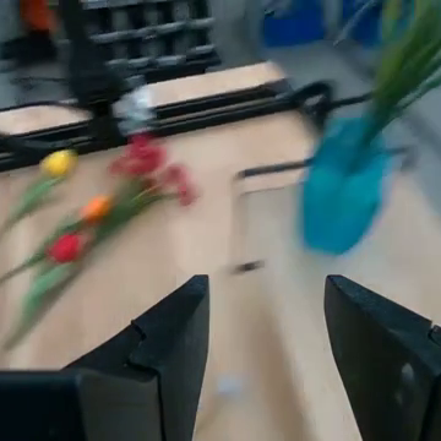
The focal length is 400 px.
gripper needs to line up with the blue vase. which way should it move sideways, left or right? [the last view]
right

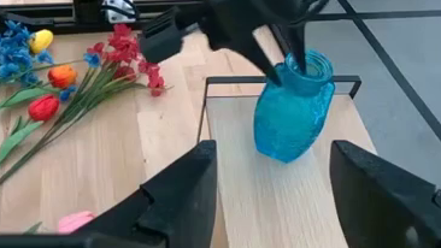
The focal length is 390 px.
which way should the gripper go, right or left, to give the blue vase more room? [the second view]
left

